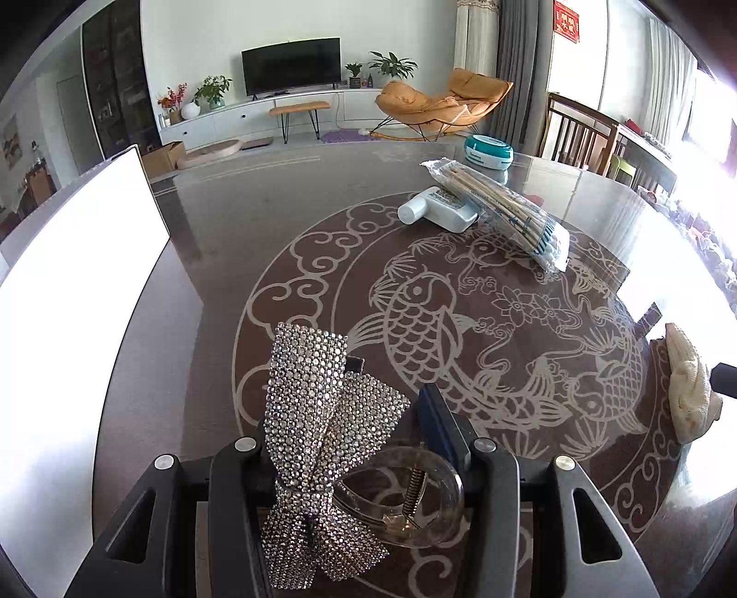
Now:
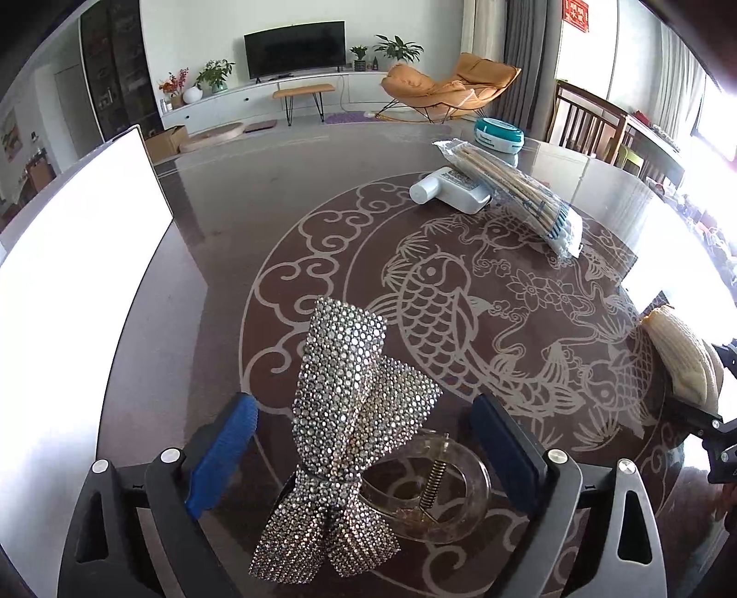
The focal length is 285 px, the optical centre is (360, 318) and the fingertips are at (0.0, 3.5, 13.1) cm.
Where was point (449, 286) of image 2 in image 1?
[434, 305]
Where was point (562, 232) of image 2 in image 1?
[548, 247]
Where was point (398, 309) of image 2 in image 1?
[384, 328]
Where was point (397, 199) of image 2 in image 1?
[386, 220]
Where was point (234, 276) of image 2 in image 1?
[228, 295]
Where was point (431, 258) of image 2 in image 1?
[417, 277]
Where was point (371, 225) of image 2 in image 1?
[360, 246]
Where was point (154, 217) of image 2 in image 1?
[152, 235]
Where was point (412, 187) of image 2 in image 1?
[400, 208]
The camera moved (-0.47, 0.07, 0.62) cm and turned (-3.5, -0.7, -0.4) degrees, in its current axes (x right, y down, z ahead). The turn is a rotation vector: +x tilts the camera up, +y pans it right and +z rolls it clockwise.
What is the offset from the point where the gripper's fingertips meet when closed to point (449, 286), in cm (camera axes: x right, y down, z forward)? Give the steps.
Same point in image 1: (434, 305)
Lens distortion: small
Without the rotation = (434, 305) rotated by (3.5, 0.7, 0.4) degrees = (438, 288)
Parallax in x = 438 - 449 = -11 px
Pixels from centre = 438 - 360 = 78 px
Depth = (focal length * move right - pixels from centre * move ahead) / parallax = (285 * (-0.47) - 78 * 0.62) / (-11) = (-133.95 - 48.36) / (-11) = -182.31 / (-11) = 16.6 cm
Right of the camera: about 5.3 cm
Down from the camera: about -1.9 cm
Offset = (right, down, depth) - fingertips = (5.3, -1.9, 16.6) - (0.0, 3.5, 13.1) = (5.3, -5.4, 3.5) cm
Between the fingers? no
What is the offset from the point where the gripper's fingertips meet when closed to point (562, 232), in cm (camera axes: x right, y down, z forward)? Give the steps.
Same point in image 1: (548, 247)
Lens distortion: too large to triangulate
Depth by eye: about 16.3 cm
Right of the camera: about 14.8 cm
Down from the camera: about -6.3 cm
Offset = (right, down, depth) - fingertips = (14.8, -6.3, 16.3) - (0.0, 3.5, 13.1) = (14.8, -9.8, 3.2) cm
Between the fingers? no
